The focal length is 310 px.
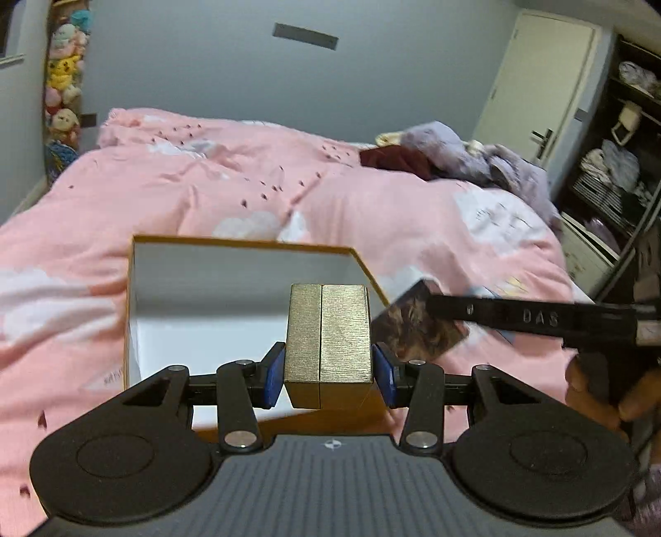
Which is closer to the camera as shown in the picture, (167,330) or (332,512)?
(332,512)

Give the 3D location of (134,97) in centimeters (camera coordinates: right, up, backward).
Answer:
(-124.5, 111.4, -137.7)

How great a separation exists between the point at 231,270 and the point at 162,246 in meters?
0.098

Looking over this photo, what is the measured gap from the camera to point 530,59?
5.306ft

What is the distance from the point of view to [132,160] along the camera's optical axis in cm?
60.9

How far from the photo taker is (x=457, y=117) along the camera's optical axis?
7.219 ft

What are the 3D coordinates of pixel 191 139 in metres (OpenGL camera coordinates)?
(-0.424, 0.406, -0.776)

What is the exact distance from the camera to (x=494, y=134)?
2121mm

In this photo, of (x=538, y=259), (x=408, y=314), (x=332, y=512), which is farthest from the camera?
(x=538, y=259)

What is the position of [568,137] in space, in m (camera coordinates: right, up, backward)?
(1.654, 0.979, -1.533)

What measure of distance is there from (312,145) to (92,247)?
2.429ft

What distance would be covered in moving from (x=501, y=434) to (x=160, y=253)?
1.152 ft

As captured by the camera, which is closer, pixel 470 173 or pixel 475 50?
pixel 470 173

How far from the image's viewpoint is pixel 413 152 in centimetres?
76.4

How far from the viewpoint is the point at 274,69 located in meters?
1.607

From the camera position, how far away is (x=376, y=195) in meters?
0.543

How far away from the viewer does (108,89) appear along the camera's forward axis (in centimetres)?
125.6

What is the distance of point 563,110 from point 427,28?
115.2cm

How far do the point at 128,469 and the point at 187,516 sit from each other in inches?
0.70

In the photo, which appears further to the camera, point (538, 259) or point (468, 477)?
point (538, 259)

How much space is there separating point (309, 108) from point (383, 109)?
561mm

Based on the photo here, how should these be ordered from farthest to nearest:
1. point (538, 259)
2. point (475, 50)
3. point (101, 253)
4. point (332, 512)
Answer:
point (475, 50) → point (538, 259) → point (101, 253) → point (332, 512)

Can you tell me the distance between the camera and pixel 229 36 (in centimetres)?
136.1
